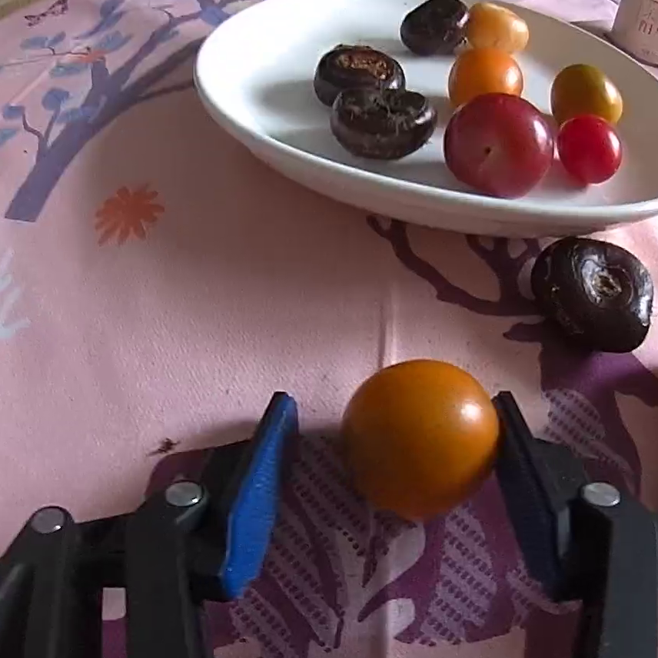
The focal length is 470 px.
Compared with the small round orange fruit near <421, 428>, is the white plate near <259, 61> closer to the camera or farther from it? farther
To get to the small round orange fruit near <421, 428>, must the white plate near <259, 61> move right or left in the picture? right
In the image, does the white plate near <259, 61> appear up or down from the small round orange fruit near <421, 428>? up
